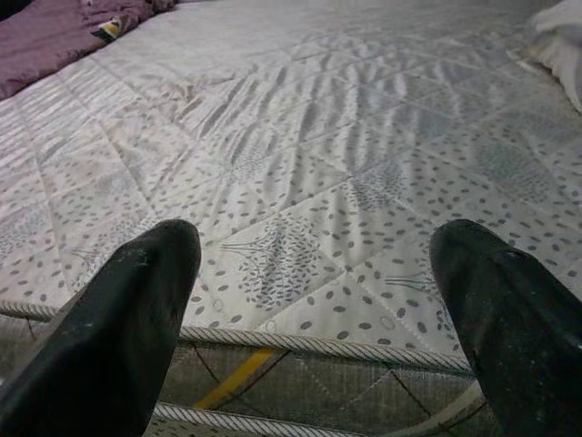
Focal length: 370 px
The spot at pixel (367, 220) — depth? (Unit: cm) Tell me briefly.
The spot at pixel (367, 220) sits about 34.5 centimeters away.
The spot at pixel (245, 419) — depth? (Unit: cm) Tell me briefly.
The spot at pixel (245, 419) sits about 27.9 centimeters away.
The spot at pixel (290, 143) — depth? (Unit: cm) Tell me briefly.
The spot at pixel (290, 143) sits about 47.2 centimeters away.
The spot at pixel (272, 48) — depth? (Unit: cm) Tell me briefly.
The spot at pixel (272, 48) sits about 80.5 centimeters away.
